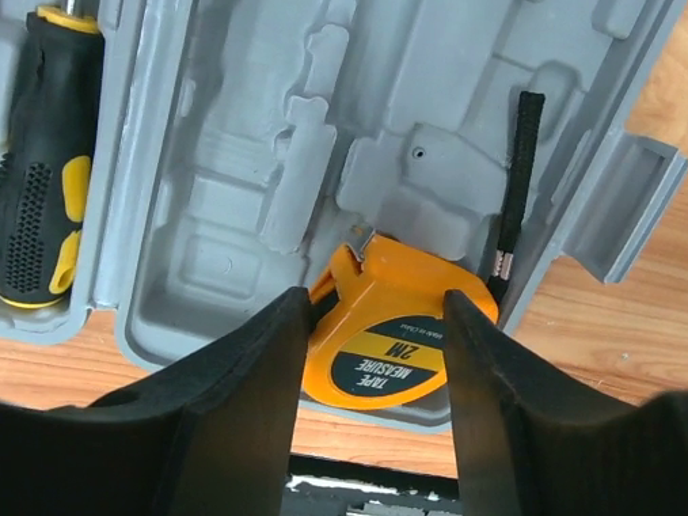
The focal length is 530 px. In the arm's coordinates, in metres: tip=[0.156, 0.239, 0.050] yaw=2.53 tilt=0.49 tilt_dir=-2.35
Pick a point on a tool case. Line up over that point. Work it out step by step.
Tool case: at (315, 72)
Spot straight below the gripper: (375, 304)
Offset right in the picture: about -0.014 m
Offset up in the picture: about 0.061 m
Picture right, in the arm's axes = (cos(yaw), sin(yaw)) = (cos(2.53), sin(2.53)) = (-0.819, 0.574)
Picture up, in the arm's axes = (-sin(yaw), cos(yaw)) = (-0.574, -0.819)
Move = offset right * picture right + offset up * picture up = -0.014 * (-0.819, 0.574) + 0.061 * (-0.574, -0.819) = (-0.024, -0.058) m
Target = tip + move = (0.156, 0.239) + (-0.024, -0.058) = (0.132, 0.181) m
Distance to move = sqrt((-0.024)^2 + (-0.058)^2) = 0.063 m
Already lined up (within 0.02 m)? 0.063 >= 0.02, so no
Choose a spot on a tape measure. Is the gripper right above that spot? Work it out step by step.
Tape measure: at (379, 337)
Spot straight below the gripper: (375, 304)
Offset right in the picture: about 0.000 m
Offset up in the picture: about -0.011 m
Picture right, in the arm's axes = (cos(yaw), sin(yaw)) = (cos(2.53), sin(2.53)) = (-0.819, 0.574)
Picture up, in the arm's axes = (-sin(yaw), cos(yaw)) = (-0.574, -0.819)
Move = offset right * picture right + offset up * picture up = 0.000 * (-0.819, 0.574) + (-0.011) * (-0.574, -0.819) = (0.006, 0.009) m
Target = tip + move = (0.156, 0.239) + (0.006, 0.009) = (0.162, 0.248) m
Distance to move = sqrt(0.006^2 + 0.009^2) = 0.011 m
Lined up (within 0.02 m)? 0.011 < 0.02, so yes
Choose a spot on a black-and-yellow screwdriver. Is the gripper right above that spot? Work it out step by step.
Black-and-yellow screwdriver: at (38, 192)
Spot straight below the gripper: (375, 304)
Offset right in the picture: about -0.088 m
Offset up in the picture: about 0.033 m
Picture right, in the arm's axes = (cos(yaw), sin(yaw)) = (cos(2.53), sin(2.53)) = (-0.819, 0.574)
Picture up, in the arm's axes = (-sin(yaw), cos(yaw)) = (-0.574, -0.819)
Move = offset right * picture right + offset up * picture up = -0.088 * (-0.819, 0.574) + 0.033 * (-0.574, -0.819) = (0.053, -0.078) m
Target = tip + move = (0.156, 0.239) + (0.053, -0.078) = (0.209, 0.161) m
Distance to move = sqrt(0.053^2 + (-0.078)^2) = 0.094 m
Lined up (within 0.02 m)? 0.094 >= 0.02, so no
